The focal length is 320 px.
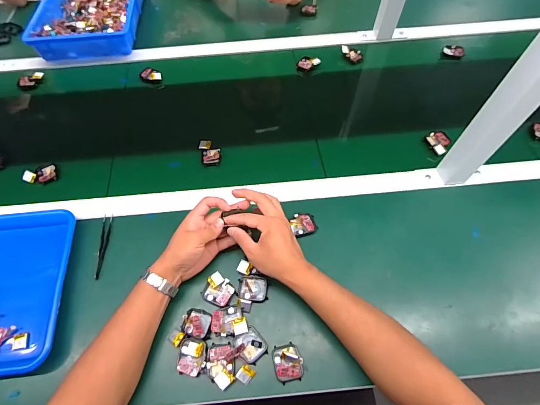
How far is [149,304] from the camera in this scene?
1.383 feet

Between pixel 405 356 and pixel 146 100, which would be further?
pixel 146 100

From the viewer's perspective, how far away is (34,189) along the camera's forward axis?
577mm

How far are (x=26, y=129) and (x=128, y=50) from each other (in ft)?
2.79

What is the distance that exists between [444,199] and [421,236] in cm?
8.8

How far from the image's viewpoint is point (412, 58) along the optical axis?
79.8 centimetres

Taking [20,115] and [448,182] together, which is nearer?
[448,182]

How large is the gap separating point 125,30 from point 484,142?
75.9cm

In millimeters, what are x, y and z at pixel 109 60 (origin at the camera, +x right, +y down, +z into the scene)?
(-398, -350, 771)

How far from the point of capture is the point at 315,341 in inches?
17.91

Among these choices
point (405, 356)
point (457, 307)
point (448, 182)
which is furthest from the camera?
point (448, 182)

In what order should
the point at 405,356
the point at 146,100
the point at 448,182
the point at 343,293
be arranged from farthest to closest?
1. the point at 146,100
2. the point at 448,182
3. the point at 343,293
4. the point at 405,356

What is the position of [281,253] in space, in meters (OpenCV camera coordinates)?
(0.015, 0.069, 0.427)

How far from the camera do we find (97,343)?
1.281 ft

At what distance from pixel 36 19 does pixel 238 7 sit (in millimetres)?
536

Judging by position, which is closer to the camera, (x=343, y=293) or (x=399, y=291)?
(x=343, y=293)

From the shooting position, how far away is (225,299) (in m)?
0.47

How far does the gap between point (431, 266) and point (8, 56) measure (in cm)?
111.2

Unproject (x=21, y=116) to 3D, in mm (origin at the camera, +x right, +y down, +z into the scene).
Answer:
(-997, -345, 1235)

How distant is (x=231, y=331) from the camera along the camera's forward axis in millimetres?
450

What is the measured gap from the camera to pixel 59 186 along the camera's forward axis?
585 millimetres

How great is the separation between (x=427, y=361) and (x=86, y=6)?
3.467 ft

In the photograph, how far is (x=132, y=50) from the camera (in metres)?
0.76
